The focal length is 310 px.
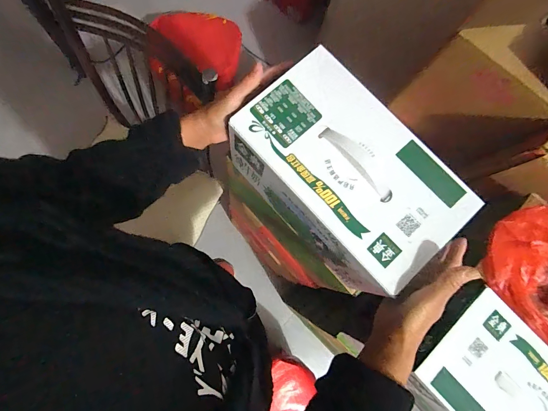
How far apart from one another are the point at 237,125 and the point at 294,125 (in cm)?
6.9

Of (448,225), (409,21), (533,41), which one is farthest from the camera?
(409,21)

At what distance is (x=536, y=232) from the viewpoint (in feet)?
1.550

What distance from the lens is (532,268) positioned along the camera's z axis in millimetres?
512

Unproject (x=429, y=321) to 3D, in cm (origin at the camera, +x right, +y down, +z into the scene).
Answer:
(16.2, 12.2, 34.1)

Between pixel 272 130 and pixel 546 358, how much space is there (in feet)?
1.564

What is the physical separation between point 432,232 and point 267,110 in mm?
243

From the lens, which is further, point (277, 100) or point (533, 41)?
point (533, 41)

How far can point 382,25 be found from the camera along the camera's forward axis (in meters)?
1.047

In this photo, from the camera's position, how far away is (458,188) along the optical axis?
39.0 cm

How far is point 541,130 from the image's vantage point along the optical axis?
0.612 m

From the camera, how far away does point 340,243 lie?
0.373m

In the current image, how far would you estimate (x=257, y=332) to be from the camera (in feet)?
1.416

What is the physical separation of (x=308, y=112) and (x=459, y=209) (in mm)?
213

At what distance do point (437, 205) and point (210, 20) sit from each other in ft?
4.238

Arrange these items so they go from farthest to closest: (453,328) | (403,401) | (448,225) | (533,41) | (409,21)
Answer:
(409,21) → (533,41) → (453,328) → (448,225) → (403,401)

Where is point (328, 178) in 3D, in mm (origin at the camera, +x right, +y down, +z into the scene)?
(64, -33, 377)

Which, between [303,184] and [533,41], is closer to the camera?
[303,184]

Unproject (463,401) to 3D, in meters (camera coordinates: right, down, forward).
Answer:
(0.242, 0.251, 0.420)

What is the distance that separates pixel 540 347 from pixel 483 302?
0.311 feet

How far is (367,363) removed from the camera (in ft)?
1.133

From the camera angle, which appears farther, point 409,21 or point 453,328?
point 409,21

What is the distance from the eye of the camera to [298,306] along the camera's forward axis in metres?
1.056
